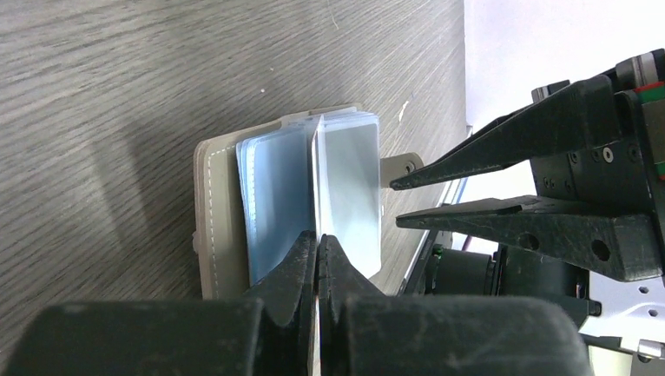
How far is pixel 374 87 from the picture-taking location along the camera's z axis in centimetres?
26.5

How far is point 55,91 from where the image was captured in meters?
0.09

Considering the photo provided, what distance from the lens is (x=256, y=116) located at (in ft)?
0.52

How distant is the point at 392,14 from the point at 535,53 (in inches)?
13.52

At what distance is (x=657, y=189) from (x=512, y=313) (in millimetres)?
122

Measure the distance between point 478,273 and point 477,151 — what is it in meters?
0.24

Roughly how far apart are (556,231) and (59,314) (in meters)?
0.16

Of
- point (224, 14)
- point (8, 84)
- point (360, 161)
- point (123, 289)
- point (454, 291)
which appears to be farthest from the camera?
point (454, 291)

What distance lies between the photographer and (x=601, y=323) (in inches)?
12.25

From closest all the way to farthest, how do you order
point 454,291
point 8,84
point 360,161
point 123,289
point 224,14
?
point 8,84
point 123,289
point 224,14
point 360,161
point 454,291

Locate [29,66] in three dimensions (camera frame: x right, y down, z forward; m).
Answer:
(-0.071, -0.029, 0.086)

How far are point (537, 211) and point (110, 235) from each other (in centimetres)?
15.8

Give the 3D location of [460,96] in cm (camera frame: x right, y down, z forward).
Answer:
(18.0, -12.8, 53.3)

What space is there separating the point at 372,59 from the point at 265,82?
4.75 inches

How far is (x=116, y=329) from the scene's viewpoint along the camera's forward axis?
0.03m

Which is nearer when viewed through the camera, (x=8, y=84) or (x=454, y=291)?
(x=8, y=84)

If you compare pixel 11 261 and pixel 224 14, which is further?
pixel 224 14

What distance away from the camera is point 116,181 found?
10.6 cm

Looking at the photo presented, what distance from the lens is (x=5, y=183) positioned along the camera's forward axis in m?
0.08

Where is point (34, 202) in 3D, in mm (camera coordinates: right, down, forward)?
(-73, 4, 88)

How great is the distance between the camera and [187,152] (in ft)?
0.42

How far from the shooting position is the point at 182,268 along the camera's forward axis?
0.13 metres
